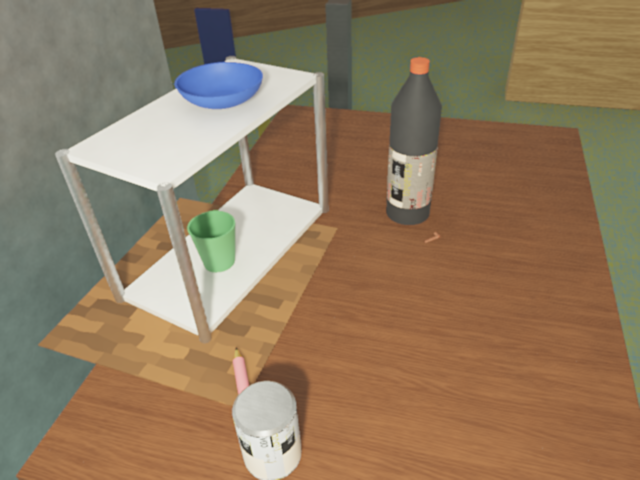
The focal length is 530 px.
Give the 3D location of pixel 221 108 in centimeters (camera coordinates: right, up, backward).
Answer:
(-14.8, 19.7, -79.1)

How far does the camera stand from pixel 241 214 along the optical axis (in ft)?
3.495

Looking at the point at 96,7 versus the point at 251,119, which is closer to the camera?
the point at 251,119

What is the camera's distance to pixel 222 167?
102.05 inches

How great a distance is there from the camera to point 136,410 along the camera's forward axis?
2.426 feet

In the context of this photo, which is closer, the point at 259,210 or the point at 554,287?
the point at 554,287

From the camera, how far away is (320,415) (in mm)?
722

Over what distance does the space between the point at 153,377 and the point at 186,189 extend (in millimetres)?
1033

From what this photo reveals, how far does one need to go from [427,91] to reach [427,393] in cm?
48.8

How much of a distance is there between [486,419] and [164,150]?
0.567 metres

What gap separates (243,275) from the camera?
925 mm

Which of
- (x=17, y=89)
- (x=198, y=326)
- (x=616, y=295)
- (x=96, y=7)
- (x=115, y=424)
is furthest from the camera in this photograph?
(x=616, y=295)

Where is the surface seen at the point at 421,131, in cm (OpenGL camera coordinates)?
(17.5, 18.7, -90.8)

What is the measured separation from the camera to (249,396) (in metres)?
0.622

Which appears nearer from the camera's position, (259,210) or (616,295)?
(259,210)

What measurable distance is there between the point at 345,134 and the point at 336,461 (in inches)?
33.96

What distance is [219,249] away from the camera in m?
0.892

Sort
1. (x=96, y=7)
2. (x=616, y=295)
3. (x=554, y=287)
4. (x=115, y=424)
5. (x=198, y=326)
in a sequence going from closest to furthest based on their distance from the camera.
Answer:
(x=115, y=424) < (x=198, y=326) < (x=554, y=287) < (x=96, y=7) < (x=616, y=295)

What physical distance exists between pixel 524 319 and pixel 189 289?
1.714 ft

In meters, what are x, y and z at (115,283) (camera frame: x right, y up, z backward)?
(-0.339, -0.072, -0.873)

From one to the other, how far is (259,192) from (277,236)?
0.520ft

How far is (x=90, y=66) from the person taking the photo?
3.957 ft

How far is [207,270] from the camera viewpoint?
3.081ft
